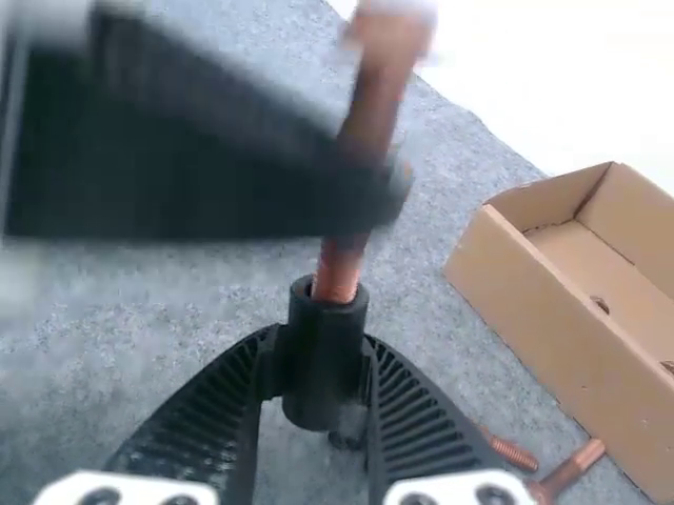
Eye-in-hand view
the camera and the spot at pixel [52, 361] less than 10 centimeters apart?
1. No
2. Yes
1

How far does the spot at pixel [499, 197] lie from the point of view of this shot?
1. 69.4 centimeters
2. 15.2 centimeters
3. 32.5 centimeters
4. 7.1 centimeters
3

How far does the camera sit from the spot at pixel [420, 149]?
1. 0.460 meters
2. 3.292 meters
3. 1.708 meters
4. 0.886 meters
1

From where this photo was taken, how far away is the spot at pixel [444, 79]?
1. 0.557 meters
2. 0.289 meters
1

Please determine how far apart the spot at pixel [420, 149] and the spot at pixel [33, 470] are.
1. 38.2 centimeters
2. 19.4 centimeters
1

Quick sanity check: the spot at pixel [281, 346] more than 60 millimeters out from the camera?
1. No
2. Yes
2

